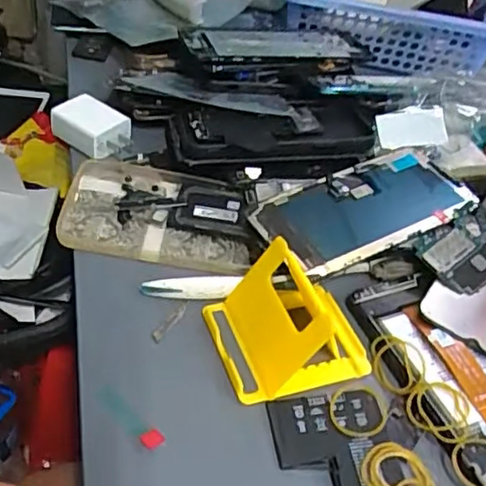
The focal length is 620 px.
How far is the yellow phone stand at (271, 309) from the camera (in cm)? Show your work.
Edge pixels: (276, 237), (339, 383)
Physical span ~ 9.0 cm
Span in pixels = sqrt((339 - 276)**2 + (383 - 237)**2) = 159 px
Distance = focal length * physical span / span in pixels = 620 * 9.0 / 159 = 35.1 cm
